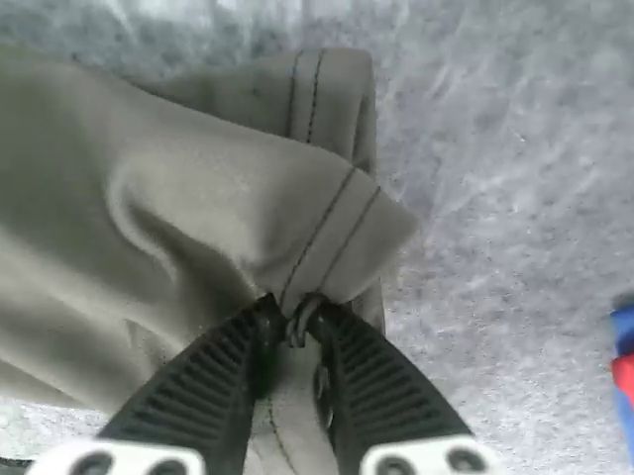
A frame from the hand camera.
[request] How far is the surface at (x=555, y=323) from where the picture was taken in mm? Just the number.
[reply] 186
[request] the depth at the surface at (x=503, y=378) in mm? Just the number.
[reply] 210
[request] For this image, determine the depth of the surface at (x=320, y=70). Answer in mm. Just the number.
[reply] 123
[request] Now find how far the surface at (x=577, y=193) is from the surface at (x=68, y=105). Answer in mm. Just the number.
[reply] 160
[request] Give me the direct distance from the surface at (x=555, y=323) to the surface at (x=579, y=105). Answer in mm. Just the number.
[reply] 95
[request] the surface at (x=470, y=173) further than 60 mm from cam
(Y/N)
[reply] Y.
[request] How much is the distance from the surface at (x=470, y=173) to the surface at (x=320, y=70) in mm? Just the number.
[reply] 60
